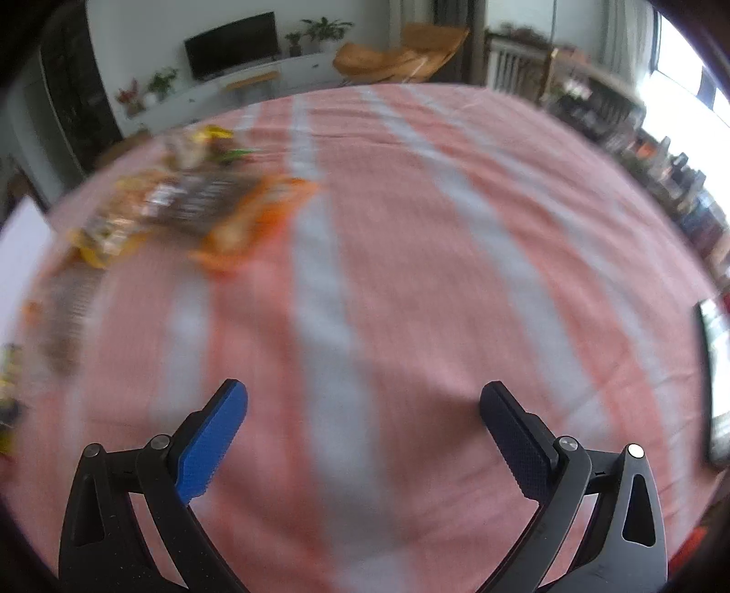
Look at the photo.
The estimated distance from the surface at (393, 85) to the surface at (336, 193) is 16 inches.
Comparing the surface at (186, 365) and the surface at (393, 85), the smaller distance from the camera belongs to the surface at (186, 365).
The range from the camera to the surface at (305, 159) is 9 inches.
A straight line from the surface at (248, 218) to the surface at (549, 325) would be 8 inches long.
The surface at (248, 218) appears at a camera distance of 7 inches.
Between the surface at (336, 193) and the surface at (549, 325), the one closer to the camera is the surface at (549, 325).
